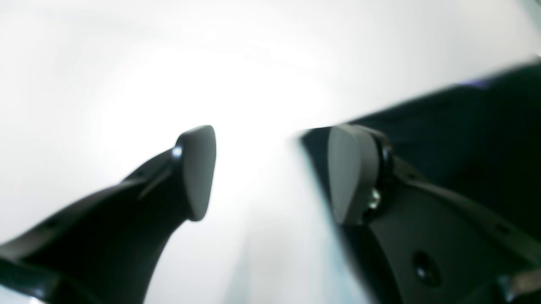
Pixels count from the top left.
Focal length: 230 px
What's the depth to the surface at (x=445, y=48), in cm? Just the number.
27.3
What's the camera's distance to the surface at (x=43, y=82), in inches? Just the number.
8.3
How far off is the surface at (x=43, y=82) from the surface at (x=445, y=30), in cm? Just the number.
44.5
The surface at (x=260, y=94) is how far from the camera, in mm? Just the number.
227
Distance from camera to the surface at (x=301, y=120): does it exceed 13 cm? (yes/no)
Yes.
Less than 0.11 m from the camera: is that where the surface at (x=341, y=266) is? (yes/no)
No.
